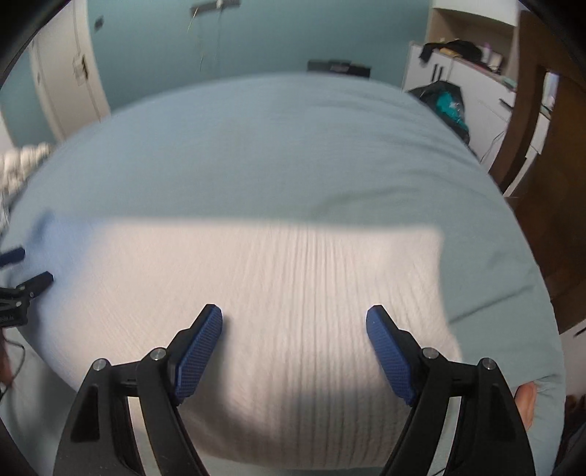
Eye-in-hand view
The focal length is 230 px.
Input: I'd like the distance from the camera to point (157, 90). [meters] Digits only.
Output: 1.113
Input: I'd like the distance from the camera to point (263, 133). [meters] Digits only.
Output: 0.345
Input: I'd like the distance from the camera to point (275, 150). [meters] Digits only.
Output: 0.310
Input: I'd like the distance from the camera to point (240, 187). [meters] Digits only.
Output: 0.260
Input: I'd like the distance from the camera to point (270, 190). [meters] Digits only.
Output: 0.257
